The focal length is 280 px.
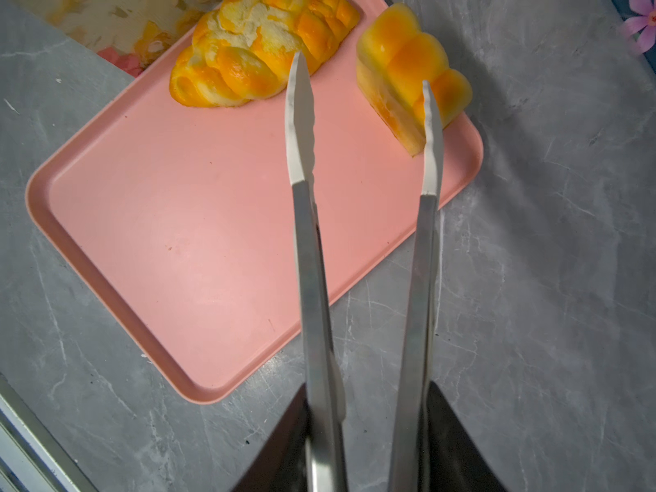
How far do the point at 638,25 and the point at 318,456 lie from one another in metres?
0.459

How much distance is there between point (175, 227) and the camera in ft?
0.979

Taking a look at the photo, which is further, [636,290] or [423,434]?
[636,290]

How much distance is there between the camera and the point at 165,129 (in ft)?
0.959

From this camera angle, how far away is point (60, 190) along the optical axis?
12.12 inches

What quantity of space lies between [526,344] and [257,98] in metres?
0.357

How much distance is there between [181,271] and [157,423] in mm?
152

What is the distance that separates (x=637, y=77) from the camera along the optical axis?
0.240 meters

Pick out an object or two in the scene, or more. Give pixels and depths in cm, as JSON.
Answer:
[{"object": "braided loaf", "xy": [251, 51], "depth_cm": 24.6}, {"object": "square loaf", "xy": [406, 73], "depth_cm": 19.6}]

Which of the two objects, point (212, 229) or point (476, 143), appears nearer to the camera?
point (476, 143)

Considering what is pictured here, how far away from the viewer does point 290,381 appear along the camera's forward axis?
300 mm

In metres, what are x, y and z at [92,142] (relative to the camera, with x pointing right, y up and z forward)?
(-0.225, 0.094, 0.300)

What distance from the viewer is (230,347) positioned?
0.301 metres

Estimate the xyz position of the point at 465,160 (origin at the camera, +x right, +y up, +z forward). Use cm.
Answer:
(13.9, 8.1, 26.1)

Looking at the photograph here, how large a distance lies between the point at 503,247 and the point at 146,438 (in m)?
0.415

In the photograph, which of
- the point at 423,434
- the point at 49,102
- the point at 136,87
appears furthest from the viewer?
the point at 49,102

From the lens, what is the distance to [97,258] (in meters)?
0.309

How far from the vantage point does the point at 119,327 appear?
0.316m
